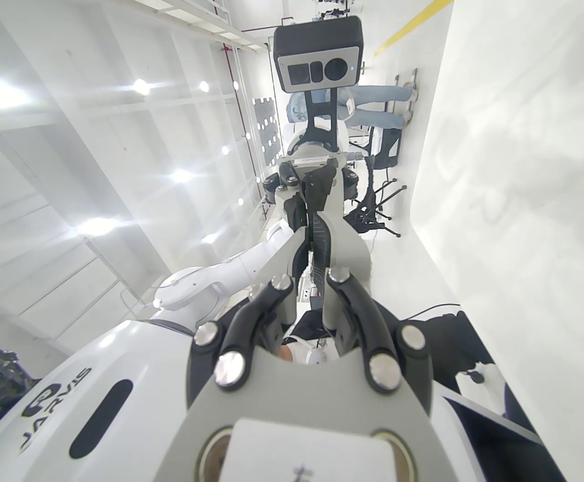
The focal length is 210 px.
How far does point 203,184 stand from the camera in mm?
4726

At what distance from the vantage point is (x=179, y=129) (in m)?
4.271

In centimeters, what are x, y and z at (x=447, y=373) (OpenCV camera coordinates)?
(42.1, 45.3, 62.2)

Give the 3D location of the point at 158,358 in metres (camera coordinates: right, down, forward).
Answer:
(-0.226, 0.199, 0.304)

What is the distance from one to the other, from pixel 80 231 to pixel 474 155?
5119 mm

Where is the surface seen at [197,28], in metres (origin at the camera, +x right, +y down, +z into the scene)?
(-2.619, -4.616, 4.776)

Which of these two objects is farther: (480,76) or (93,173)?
(93,173)

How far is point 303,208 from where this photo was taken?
0.474 feet

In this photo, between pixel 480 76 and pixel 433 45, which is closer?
pixel 480 76

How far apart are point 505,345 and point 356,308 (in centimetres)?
28.9

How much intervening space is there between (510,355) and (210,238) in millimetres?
5319

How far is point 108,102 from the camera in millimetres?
3431

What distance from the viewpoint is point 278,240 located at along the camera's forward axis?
52.8 centimetres

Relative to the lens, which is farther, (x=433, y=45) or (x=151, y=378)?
(x=433, y=45)

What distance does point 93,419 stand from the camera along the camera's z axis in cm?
23.7

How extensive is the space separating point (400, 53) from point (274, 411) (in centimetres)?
346.4

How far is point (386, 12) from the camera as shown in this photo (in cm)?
303.5

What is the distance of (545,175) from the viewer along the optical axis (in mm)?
191

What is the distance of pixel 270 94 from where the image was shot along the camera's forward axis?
6.463m

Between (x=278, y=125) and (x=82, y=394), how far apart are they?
7.338 meters

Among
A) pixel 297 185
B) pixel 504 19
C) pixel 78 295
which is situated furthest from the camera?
pixel 78 295

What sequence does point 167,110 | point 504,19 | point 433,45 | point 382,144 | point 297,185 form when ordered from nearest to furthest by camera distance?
point 297,185
point 504,19
point 433,45
point 382,144
point 167,110

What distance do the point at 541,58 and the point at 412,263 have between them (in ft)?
7.308
